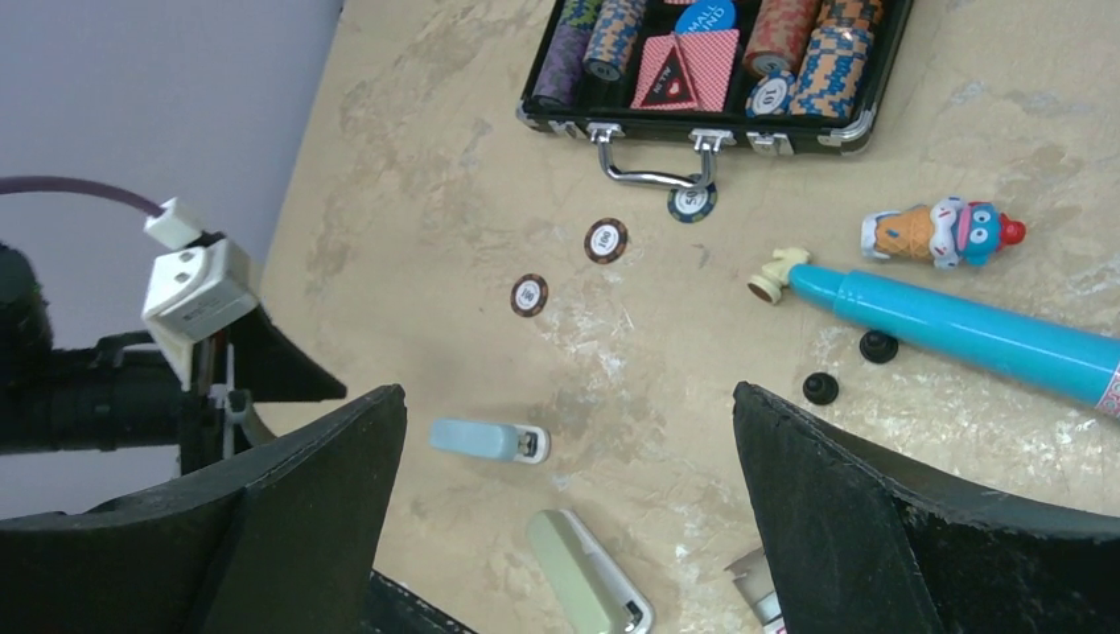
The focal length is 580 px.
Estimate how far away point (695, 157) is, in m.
0.452
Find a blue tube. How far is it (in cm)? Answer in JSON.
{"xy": [1055, 357], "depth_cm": 27.8}
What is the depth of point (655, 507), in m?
0.410
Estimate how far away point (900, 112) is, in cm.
37.5
